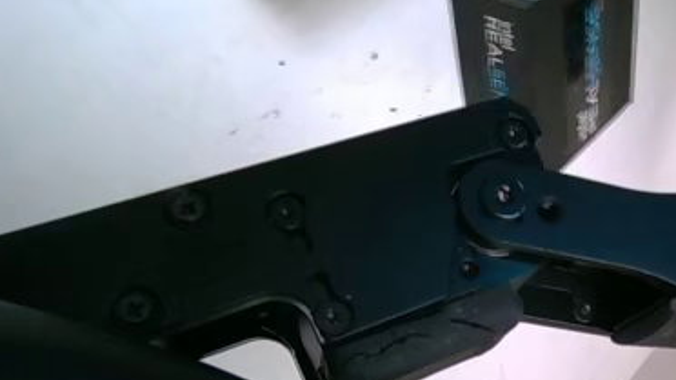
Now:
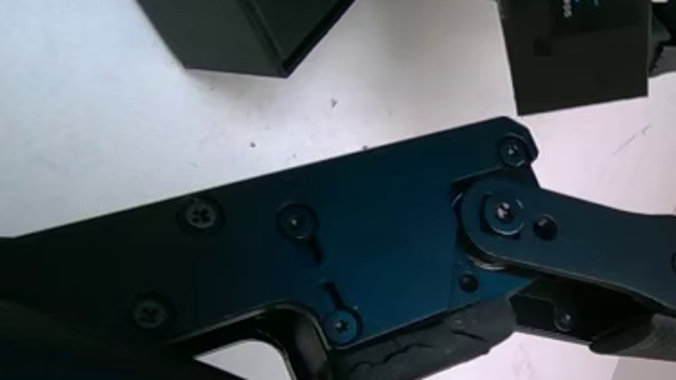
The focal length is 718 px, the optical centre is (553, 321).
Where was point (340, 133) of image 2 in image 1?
[373, 89]
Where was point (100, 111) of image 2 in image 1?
out of view
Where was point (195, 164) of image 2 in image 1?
[220, 61]
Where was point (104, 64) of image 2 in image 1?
out of view
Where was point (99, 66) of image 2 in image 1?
out of view
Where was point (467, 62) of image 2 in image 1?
hidden
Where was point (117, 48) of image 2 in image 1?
out of view
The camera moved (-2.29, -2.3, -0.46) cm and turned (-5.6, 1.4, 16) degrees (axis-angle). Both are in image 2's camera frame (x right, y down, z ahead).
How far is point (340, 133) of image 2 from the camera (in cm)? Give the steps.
Same point in image 1: (373, 89)
Lens distortion: small
With the camera's turn undone = (373, 89) rotated by (5.6, -1.4, -16) degrees = (278, 72)
Disparity in x = 278 - 340 = -62 px
Pixels from centre = 278 - 553 = -275 px
Depth = (focal length * move right - pixels from centre * move ahead) / disparity = (718 * (-2.29) - (-275) * (-0.46)) / (-62) = (-1644.22 - 126.5) / (-62) = -1770.72 / (-62) = 28.6 cm
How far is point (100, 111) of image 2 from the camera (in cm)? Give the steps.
Same point in image 1: out of view, so can't triangulate
Depth by eye ≈ 19.4 cm
